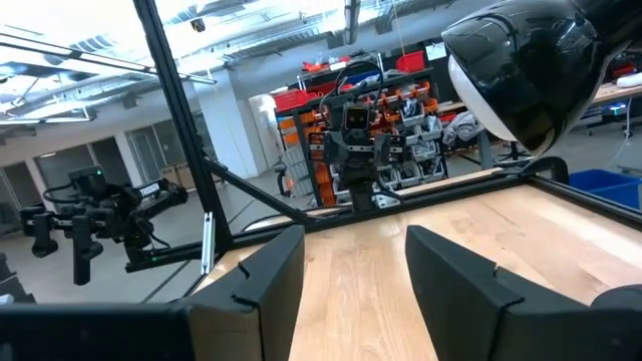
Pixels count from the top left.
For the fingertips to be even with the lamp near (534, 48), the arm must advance 13.8 cm.
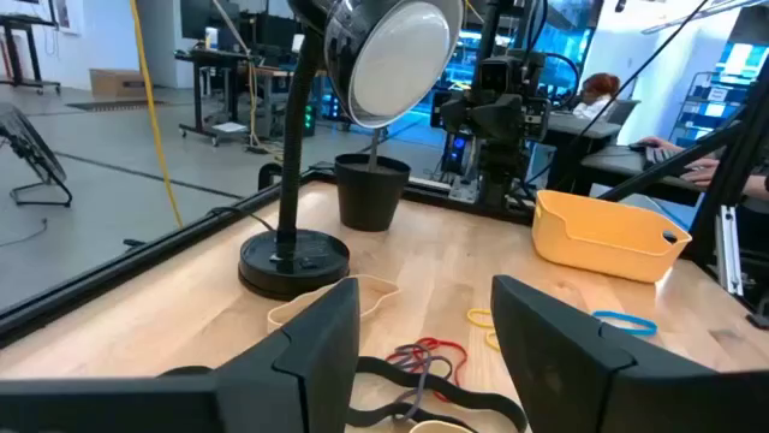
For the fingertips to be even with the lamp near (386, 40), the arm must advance 21.2 cm.
